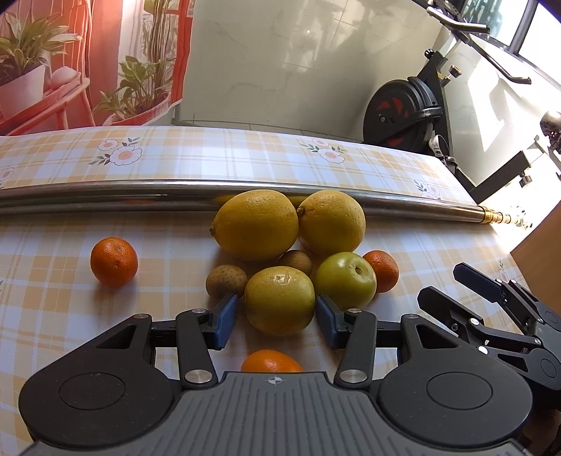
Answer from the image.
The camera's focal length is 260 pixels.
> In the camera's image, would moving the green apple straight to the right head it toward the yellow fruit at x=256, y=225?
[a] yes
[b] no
b
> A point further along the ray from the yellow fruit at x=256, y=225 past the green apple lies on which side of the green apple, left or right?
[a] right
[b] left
a
